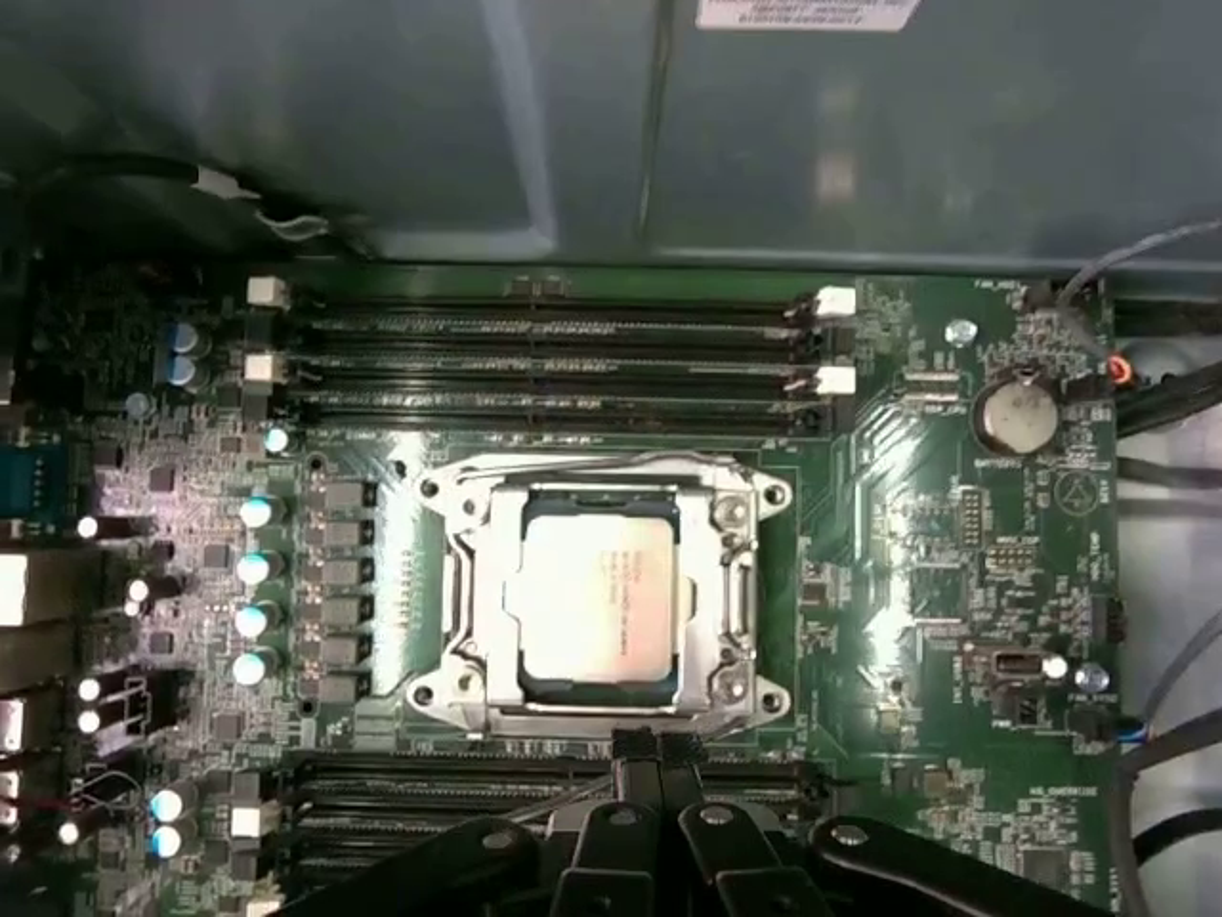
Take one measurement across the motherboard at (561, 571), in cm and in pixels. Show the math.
Real span ~ 14.2 cm
Edges: (561, 268), (561, 793)
Apparent span = 793 - 268 = 525 px
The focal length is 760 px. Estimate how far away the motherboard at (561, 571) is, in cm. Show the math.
Depth = focal length * real span / apparent span = 760 * 14.2 / 525 = 20.6 cm
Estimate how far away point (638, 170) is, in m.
0.157
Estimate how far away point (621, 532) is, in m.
0.199
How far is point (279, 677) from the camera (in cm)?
20.5
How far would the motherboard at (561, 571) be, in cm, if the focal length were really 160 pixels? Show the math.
Depth = focal length * real span / apparent span = 160 * 14.2 / 525 = 4.3 cm
